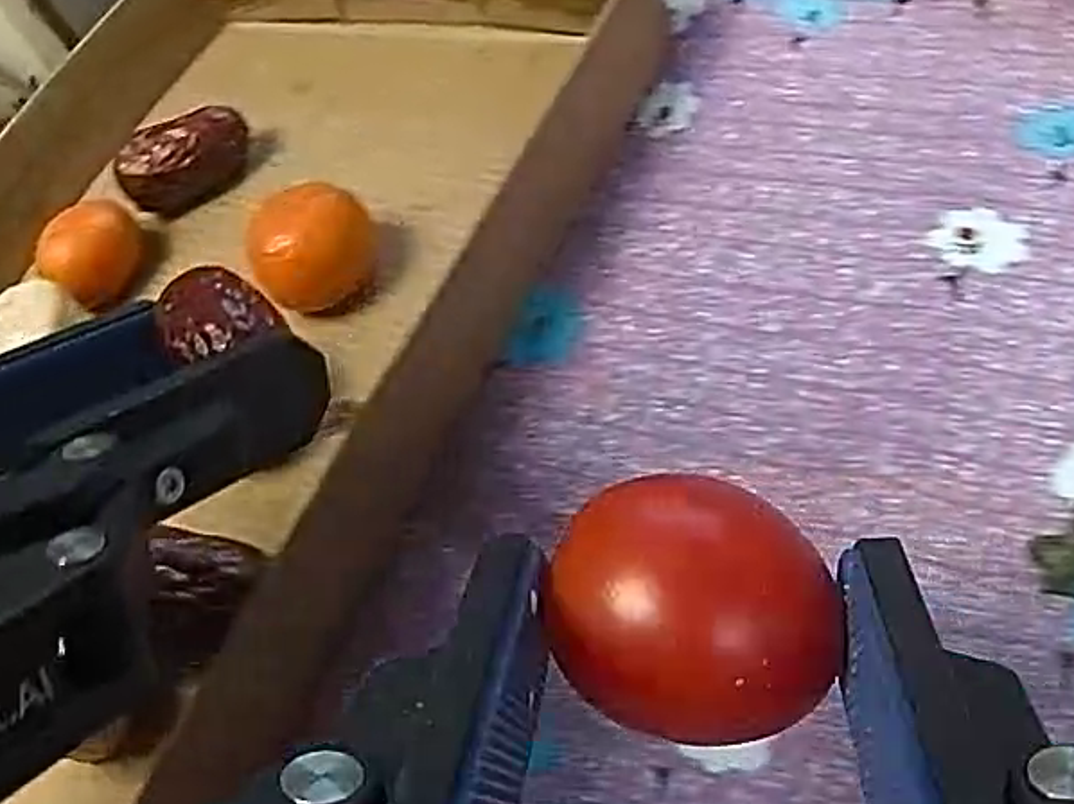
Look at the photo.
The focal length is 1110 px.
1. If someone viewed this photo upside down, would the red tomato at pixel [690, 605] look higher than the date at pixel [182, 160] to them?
yes
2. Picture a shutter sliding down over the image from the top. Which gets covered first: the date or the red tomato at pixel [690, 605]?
the date
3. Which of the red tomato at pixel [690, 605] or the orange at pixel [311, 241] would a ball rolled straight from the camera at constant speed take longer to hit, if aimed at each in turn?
the orange
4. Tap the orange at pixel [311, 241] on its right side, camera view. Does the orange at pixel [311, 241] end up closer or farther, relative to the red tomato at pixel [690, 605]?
farther
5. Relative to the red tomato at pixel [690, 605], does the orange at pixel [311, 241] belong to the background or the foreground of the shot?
the background
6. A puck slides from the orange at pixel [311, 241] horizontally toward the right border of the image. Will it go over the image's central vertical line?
yes
